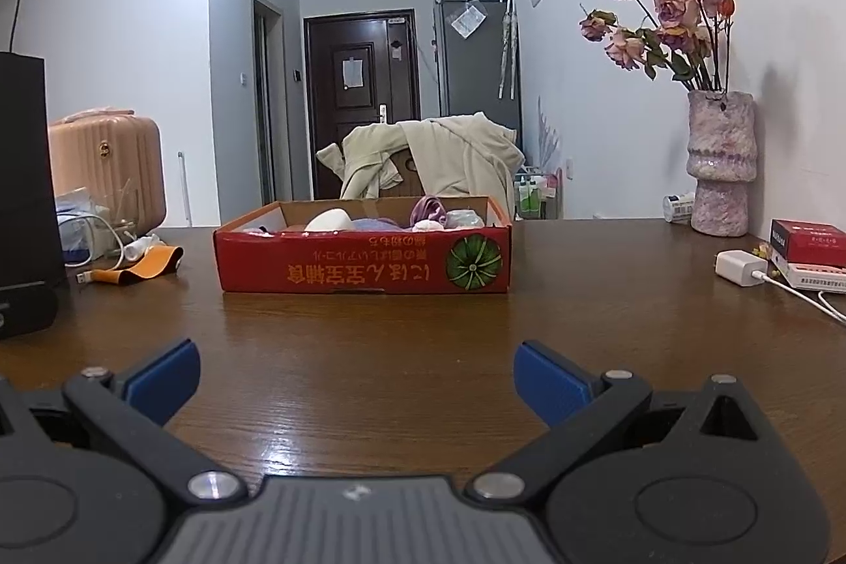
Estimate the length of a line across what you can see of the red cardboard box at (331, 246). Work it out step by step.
Real size ≈ 32.8 cm
Edge pixels: (214, 247), (510, 245)
Size in pixels = √((510 - 214)² + (247 - 245)²) = 296 px
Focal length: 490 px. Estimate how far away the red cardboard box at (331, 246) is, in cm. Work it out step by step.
Depth = focal length · real size / size in pixels = 490 · 32.8 / 296 = 54.3 cm
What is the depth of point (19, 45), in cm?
308.6
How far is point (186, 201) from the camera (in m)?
3.156
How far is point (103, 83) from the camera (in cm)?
305.1
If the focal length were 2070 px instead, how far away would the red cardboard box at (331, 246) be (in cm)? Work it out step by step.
Depth = focal length · real size / size in pixels = 2070 · 32.8 / 296 = 229.4 cm
